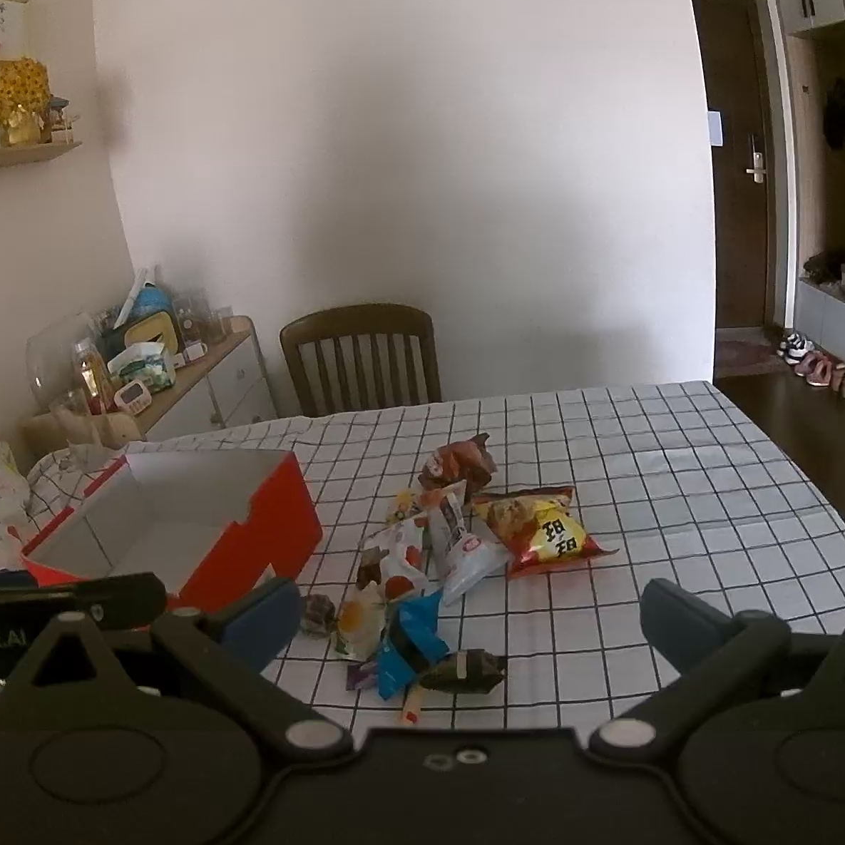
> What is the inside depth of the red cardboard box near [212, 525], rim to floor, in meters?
0.098 metres
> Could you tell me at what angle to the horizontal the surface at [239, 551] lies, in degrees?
86 degrees
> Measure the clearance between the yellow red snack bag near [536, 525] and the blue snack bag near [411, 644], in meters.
0.061 metres
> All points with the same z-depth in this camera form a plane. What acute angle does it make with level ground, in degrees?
64 degrees
